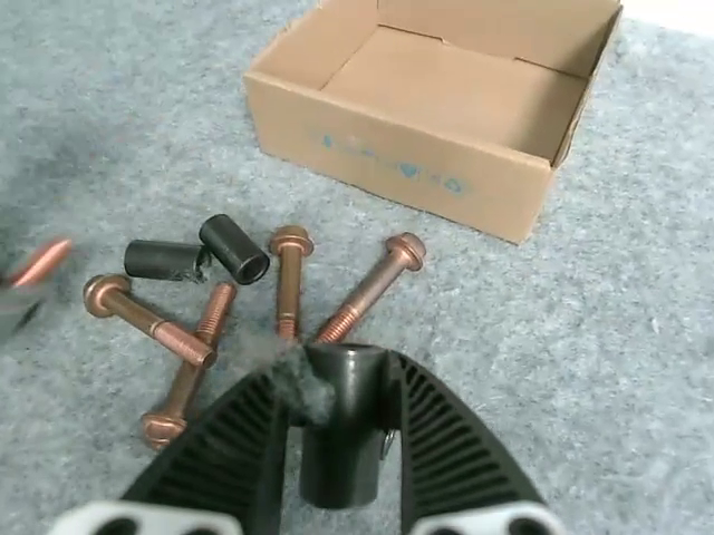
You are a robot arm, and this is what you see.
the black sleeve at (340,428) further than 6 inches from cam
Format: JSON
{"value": false}
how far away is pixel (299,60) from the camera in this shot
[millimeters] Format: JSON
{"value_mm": 281}
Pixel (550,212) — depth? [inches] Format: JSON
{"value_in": 10.1}
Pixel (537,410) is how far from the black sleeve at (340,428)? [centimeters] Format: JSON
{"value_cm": 11.0}
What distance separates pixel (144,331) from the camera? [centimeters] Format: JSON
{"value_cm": 21.1}
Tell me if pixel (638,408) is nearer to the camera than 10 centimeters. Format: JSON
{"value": false}
